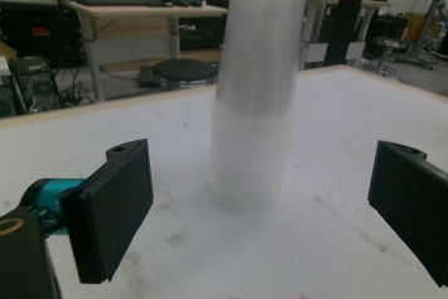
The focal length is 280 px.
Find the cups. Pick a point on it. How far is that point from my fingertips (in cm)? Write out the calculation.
Where the fingertips would meet: pixel (259, 169), depth ≈ 11.4 cm
Cups: pixel (253, 126), depth ≈ 20.9 cm
Ahead = object depth - fingertip depth = 20.9 - 11.4 = 9.5 cm
Right of the fingertips ≈ 0.3 cm
Down from the fingertips ≈ -2.6 cm
Straight-line distance = √(ahead² + right² + down²) = √(9.5² + 0.3² + (-2.6)²) = 9.9 cm
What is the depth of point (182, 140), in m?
0.35
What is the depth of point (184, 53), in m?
2.67
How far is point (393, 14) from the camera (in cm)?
375.6
